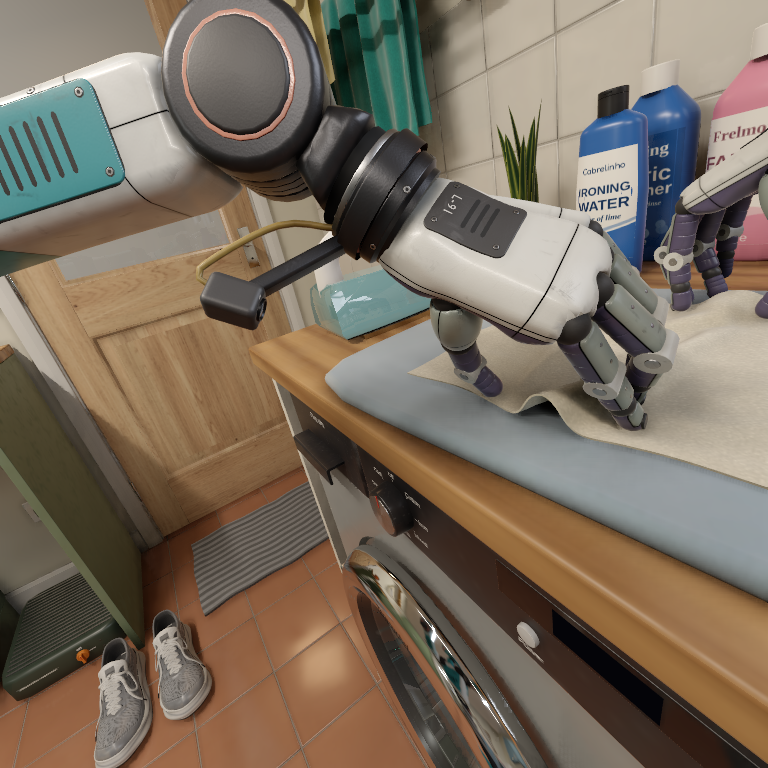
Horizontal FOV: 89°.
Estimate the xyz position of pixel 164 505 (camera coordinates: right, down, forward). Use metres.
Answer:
(-0.892, 0.494, 1.595)

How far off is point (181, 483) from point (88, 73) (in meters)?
1.692

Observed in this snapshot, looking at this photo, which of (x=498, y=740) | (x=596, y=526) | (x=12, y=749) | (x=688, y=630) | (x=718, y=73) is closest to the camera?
(x=688, y=630)

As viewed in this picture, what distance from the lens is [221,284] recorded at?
0.180m

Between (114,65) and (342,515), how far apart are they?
1.964ft

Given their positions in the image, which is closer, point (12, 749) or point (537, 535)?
point (537, 535)

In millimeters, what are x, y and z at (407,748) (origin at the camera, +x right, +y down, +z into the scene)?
(50, 778, 838)

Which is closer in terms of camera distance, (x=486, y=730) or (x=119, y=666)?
(x=486, y=730)

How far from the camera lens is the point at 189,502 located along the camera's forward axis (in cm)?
164.6

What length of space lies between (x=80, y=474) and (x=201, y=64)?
1.553 meters

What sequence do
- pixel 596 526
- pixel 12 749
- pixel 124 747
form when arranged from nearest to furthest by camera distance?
pixel 596 526, pixel 124 747, pixel 12 749

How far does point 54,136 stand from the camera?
0.570 ft

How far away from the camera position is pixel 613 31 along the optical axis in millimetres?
591

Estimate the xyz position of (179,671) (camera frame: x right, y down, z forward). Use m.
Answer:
(-0.535, 0.753, 1.027)

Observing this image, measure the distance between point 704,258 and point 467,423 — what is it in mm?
275

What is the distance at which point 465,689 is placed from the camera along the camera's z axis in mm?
352

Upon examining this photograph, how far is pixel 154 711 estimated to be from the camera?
101.4 centimetres

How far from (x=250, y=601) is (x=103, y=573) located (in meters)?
0.429

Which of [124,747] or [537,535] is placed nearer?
[537,535]

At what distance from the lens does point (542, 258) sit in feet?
0.564

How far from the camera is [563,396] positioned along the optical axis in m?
0.226

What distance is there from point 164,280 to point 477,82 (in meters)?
1.172

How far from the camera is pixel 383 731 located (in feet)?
2.866
